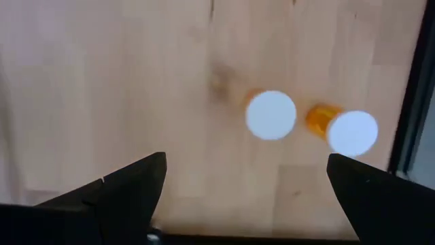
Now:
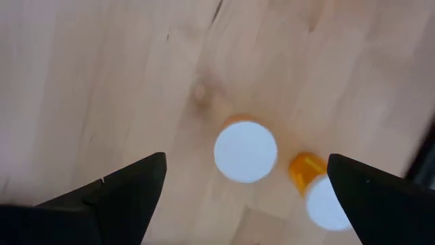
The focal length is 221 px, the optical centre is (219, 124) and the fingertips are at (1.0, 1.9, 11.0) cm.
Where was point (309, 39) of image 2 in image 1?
[295, 12]
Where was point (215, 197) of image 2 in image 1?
[252, 163]
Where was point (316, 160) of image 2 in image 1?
[326, 108]
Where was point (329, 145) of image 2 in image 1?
[332, 93]
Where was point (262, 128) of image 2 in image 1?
[280, 93]
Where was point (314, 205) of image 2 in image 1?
[335, 141]
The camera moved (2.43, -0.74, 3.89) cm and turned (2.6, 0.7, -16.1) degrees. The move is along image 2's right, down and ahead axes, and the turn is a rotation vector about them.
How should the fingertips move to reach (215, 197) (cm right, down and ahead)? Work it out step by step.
Match in image 1: (252, 163)
Lens distortion: small
With the camera's turn undone = (252, 163) rotated by (-2.6, -0.7, 16.1) degrees = (236, 181)
Parallax in x = 236 - 215 = 21 px
Pixels from centre = 236 - 219 = 17 px
Depth = (focal length * move right - pixels from centre * move ahead) / parallax = (221 * 2.43 - 17 * 3.89) / 21 = (537.03 - 66.13) / 21 = 470.9 / 21 = 22.4 cm
Right of the camera = (x - centre x) * depth / focal length = (215 - 219) * 22.4 / 221 = -0.4 cm
Down from the camera = (y - centre y) * depth / focal length = (197 - 124) * 22.4 / 221 = 7.4 cm
Offset = (right, down, depth) - fingertips = (-0.4, 7.4, 22.4) - (1.0, 1.9, 11.0) = (-1.4, 5.5, 11.4) cm
If I closed now, would that point be between the fingertips? no
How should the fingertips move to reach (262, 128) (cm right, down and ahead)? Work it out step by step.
Match in image 1: (280, 93)
Lens distortion: small
With the camera's turn undone = (280, 93) rotated by (-2.6, -0.7, 16.1) degrees = (282, 121)
Parallax in x = 282 - 262 = 20 px
Pixels from centre = 282 - 219 = 63 px
Depth = (focal length * move right - pixels from centre * move ahead) / parallax = (221 * 2.43 - 63 * 3.89) / 20 = (537.03 - 245.07) / 20 = 291.96 / 20 = 14.6 cm
Right of the camera = (x - centre x) * depth / focal length = (262 - 219) * 14.6 / 221 = 2.8 cm
Down from the camera = (y - centre y) * depth / focal length = (128 - 124) * 14.6 / 221 = 0.3 cm
Offset = (right, down, depth) - fingertips = (2.8, 0.3, 14.6) - (1.0, 1.9, 11.0) = (1.8, -1.6, 3.6) cm
If I closed now, would that point be between the fingertips? no
